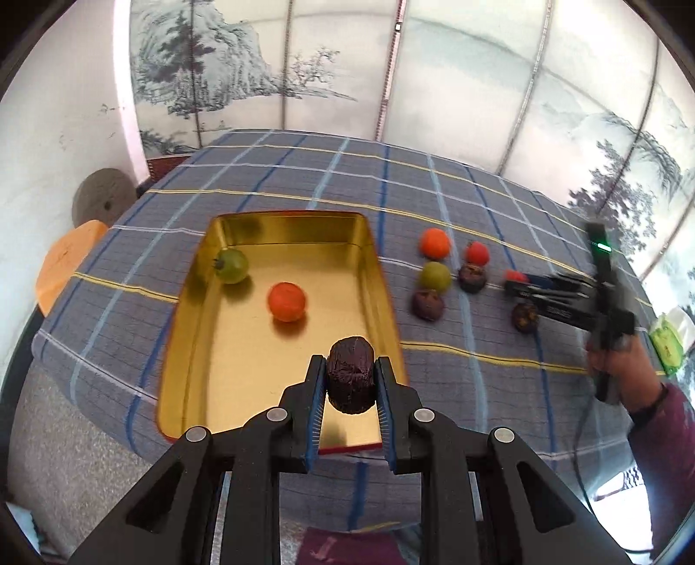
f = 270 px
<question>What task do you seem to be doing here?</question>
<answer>I seem to be moving fruit-like items from the table into a tray.</answer>
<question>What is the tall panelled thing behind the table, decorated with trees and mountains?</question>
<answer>A painted landscape screen</answer>
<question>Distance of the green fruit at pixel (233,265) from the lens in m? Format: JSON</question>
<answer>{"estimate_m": 0.249}</answer>
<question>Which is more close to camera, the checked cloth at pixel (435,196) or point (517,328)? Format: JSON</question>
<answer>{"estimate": "point (517,328)"}</answer>
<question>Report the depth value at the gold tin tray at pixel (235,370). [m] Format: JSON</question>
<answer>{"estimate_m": 0.212}</answer>
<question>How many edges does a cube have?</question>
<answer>A cube has twelve edges.</answer>
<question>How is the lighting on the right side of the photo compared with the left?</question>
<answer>Brighter, with some washed-out areas</answer>
